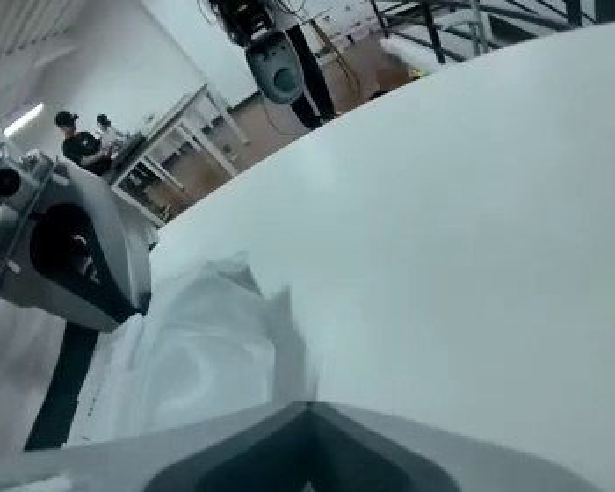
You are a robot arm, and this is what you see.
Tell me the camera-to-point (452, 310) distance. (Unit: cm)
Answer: about 10.8 centimeters
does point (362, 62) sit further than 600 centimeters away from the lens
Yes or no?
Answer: no
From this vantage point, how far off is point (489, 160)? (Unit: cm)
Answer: about 14.3 centimeters
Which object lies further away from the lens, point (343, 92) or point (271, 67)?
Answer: point (343, 92)
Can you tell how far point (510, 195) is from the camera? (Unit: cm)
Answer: about 12.4 centimeters
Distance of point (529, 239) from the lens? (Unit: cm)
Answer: about 10.6 centimeters
